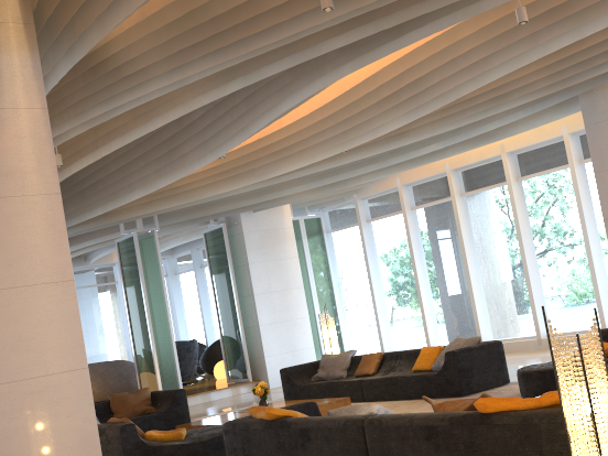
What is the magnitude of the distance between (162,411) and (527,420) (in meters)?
9.19

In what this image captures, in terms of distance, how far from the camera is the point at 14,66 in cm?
694

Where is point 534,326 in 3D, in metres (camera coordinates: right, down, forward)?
(4.01, 1.71, 16.92)

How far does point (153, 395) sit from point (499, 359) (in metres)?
5.27

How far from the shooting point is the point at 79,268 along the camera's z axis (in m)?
25.4

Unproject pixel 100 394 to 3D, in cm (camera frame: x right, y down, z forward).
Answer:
(-420, 345, 2027)

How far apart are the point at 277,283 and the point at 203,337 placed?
277 inches

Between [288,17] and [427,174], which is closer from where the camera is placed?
[288,17]

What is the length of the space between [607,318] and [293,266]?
22.0 feet

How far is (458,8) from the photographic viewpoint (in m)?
8.01

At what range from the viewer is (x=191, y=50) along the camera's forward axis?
320 inches

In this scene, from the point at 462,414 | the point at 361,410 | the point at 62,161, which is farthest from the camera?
the point at 62,161

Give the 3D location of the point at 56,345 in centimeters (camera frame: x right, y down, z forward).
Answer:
(-171, 81, 677)

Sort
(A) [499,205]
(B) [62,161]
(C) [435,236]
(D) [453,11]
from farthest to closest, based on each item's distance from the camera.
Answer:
(C) [435,236] > (A) [499,205] > (B) [62,161] > (D) [453,11]

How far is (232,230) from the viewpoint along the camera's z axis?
19729 millimetres

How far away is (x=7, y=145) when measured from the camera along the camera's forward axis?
6.81 metres

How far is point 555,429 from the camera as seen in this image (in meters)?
5.34

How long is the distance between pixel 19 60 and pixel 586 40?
21.8ft

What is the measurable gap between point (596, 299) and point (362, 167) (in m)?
4.41

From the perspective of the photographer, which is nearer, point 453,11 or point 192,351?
point 453,11

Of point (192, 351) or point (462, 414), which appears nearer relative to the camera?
point (462, 414)

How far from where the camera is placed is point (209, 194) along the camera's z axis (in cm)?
1607

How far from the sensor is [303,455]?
7.21 m
